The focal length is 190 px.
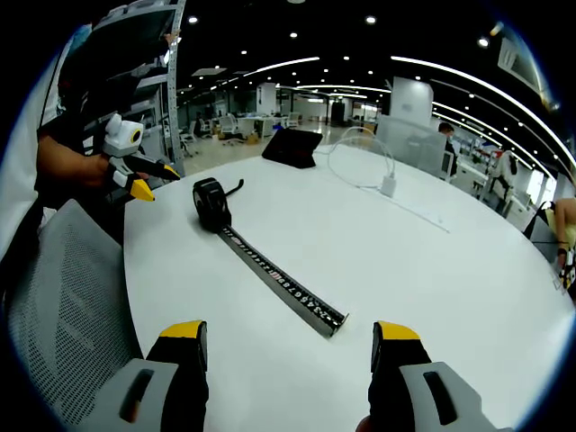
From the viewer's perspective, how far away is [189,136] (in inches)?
157.53

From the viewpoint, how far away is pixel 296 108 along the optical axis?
193.23 inches

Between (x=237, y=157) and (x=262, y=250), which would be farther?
(x=237, y=157)

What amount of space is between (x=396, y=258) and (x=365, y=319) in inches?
5.18

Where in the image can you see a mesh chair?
[64,298]

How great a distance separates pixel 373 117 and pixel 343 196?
5899mm

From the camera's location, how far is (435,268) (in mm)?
255

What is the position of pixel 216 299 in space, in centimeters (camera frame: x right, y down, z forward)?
(-9.2, 8.6, 21.1)

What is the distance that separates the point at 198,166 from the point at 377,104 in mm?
5373

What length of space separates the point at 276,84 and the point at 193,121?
109.09 inches

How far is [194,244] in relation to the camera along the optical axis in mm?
291

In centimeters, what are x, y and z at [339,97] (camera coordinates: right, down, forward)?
(149.4, -406.5, 474.3)

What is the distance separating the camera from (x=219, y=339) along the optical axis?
0.169 metres

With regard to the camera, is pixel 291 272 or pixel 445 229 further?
pixel 445 229

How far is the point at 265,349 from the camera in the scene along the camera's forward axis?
165 mm

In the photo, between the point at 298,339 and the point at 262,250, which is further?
the point at 262,250

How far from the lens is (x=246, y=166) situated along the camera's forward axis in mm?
613

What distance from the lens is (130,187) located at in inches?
8.77
